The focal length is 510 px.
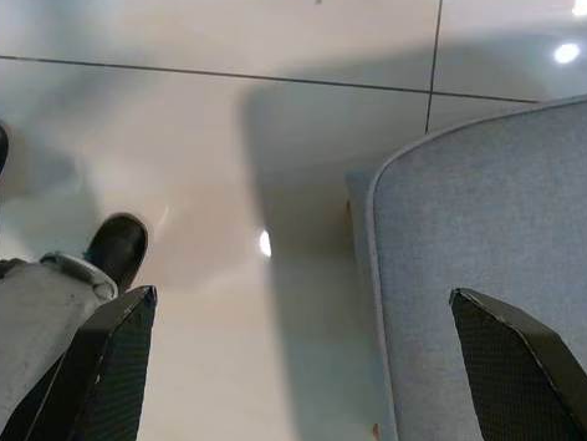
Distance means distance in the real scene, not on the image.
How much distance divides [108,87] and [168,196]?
14.7 centimetres

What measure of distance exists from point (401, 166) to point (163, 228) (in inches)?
14.89

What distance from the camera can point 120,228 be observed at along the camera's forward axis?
59.8cm

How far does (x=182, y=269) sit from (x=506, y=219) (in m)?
0.416

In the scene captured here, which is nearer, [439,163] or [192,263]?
[439,163]

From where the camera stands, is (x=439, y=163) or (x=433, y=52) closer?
(x=439, y=163)

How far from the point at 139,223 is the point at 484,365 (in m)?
0.566

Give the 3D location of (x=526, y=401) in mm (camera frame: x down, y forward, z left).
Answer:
(30, 84, -38)

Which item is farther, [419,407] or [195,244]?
[195,244]

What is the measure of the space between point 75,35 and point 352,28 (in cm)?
33.3

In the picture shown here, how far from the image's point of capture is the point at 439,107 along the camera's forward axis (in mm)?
682

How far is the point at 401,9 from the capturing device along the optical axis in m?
0.646

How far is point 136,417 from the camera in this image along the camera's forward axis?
3.60 inches

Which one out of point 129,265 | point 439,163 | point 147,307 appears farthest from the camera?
point 129,265

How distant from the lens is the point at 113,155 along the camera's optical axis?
60.9 cm

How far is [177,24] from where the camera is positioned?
23.39 inches

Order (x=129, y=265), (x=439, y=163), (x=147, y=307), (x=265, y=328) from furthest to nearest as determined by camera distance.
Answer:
(x=265, y=328) > (x=129, y=265) > (x=439, y=163) > (x=147, y=307)

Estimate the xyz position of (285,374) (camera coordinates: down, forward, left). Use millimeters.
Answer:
(216, 702, 11)

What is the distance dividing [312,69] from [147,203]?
26.5 centimetres

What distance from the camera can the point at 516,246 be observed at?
1.188 ft

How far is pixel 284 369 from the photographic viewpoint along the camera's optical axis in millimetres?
700

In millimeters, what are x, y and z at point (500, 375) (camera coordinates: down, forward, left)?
(29, 94, -38)

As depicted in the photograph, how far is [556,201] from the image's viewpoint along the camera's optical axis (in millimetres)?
364
